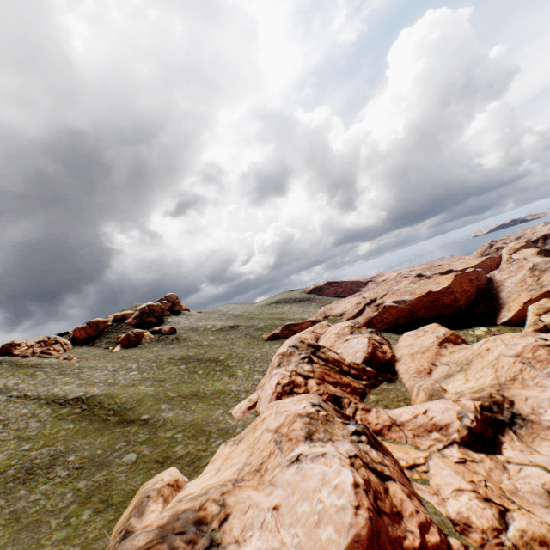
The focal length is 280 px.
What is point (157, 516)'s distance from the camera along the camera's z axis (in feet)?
57.0

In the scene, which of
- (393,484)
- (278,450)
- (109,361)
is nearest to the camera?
(393,484)

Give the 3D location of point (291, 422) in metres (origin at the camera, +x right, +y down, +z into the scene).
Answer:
(1.29, 11.36, 21.19)

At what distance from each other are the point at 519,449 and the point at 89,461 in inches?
1449

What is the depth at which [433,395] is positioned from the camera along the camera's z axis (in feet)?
97.3

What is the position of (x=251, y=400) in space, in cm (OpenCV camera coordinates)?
(-303, 1601, 3522)

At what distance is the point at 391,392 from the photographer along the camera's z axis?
3475cm

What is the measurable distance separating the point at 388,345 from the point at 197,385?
31241 mm

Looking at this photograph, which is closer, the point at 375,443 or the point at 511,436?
the point at 375,443

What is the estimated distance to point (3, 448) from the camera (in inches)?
1049

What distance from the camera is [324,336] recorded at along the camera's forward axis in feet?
179

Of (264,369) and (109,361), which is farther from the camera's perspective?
(109,361)

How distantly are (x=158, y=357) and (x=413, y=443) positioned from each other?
1839 inches

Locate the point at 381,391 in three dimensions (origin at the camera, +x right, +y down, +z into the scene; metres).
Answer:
(13.62, 14.94, 35.28)

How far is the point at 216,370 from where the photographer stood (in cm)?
4672

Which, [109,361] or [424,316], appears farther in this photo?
[424,316]

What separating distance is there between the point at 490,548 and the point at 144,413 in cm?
3258

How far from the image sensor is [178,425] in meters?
30.4

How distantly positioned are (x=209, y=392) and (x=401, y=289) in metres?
58.3

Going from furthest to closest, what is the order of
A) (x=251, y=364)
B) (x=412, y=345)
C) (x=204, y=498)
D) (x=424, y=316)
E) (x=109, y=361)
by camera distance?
(x=424, y=316) > (x=109, y=361) > (x=251, y=364) > (x=412, y=345) > (x=204, y=498)

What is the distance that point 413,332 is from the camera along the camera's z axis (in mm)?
50094

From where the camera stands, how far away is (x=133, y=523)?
17.1 meters

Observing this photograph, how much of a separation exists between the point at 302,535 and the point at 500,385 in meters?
26.7
